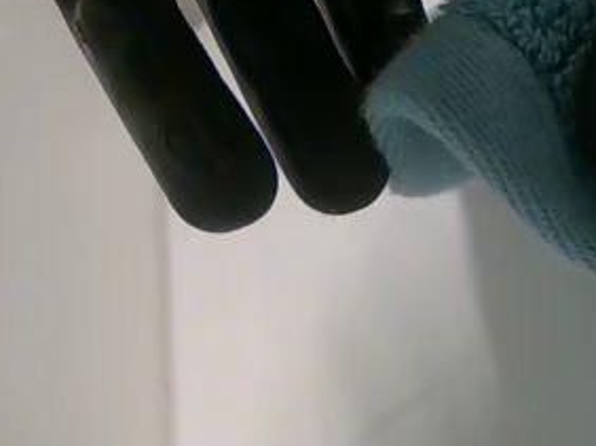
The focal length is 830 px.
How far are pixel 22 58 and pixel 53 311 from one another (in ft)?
0.66

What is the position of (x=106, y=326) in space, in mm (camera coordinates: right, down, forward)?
(-99, 55, 465)

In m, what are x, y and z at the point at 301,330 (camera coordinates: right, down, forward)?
(0.002, 0.051, 0.398)

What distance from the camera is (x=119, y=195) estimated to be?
54.3 cm

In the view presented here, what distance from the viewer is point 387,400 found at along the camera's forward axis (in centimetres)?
33.7

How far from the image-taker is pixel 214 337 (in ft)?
1.48

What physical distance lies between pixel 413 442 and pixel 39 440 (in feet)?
0.56

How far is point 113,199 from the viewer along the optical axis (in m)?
0.54

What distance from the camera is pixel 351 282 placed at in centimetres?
38.4

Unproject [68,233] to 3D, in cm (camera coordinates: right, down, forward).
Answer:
(-12.4, 0.6, 48.7)

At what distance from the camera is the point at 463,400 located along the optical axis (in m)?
0.31

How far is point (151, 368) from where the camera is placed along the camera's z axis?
468 millimetres

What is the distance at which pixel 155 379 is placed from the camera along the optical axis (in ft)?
1.52

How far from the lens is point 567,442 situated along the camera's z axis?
0.27 m
